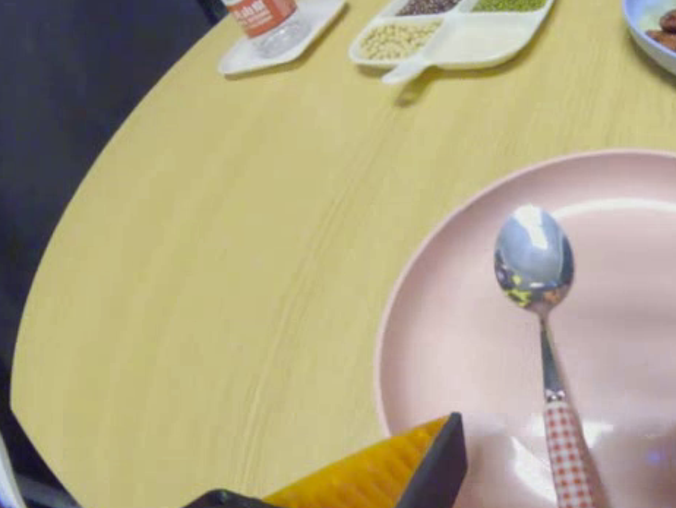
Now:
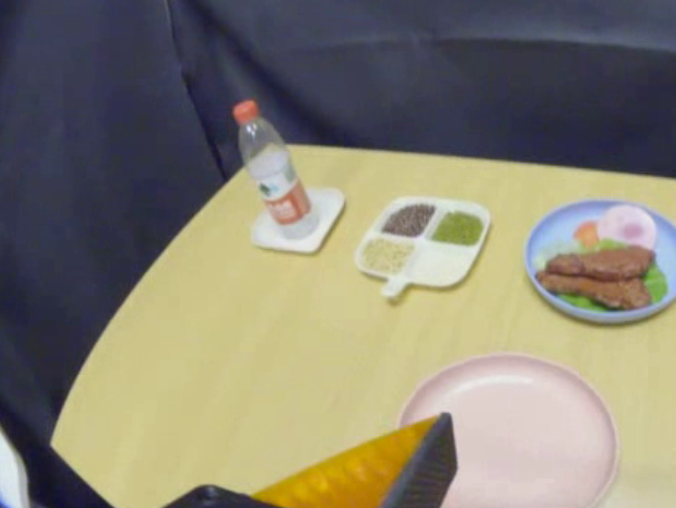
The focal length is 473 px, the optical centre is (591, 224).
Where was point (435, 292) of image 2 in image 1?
[474, 75]
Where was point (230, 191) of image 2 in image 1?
[211, 36]
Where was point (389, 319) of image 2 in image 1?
[401, 122]
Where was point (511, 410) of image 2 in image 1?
[632, 263]
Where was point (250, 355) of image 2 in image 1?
[184, 217]
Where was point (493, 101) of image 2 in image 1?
out of view
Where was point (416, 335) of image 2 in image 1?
[440, 142]
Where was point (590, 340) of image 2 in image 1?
out of view
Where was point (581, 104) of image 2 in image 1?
out of view
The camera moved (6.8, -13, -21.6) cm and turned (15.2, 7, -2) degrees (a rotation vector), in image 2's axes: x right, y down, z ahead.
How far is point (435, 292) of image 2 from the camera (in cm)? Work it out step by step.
Match in image 1: (474, 75)
Lens distortion: too large to triangulate
Estimated depth ≈ 53.6 cm
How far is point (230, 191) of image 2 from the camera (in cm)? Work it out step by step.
Match in image 1: (211, 36)
Lens distortion: too large to triangulate
Estimated depth ≈ 65.4 cm
